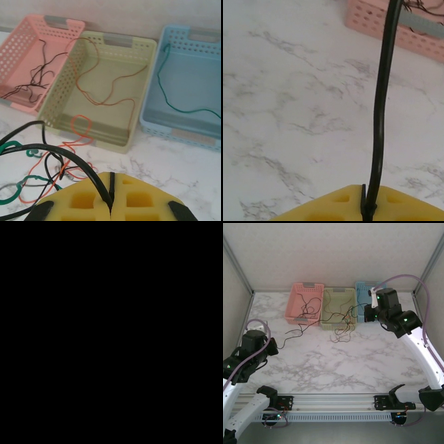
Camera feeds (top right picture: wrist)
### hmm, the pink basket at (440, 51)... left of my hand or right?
My answer: right.

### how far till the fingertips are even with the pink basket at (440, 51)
Around 32.6 centimetres forward.

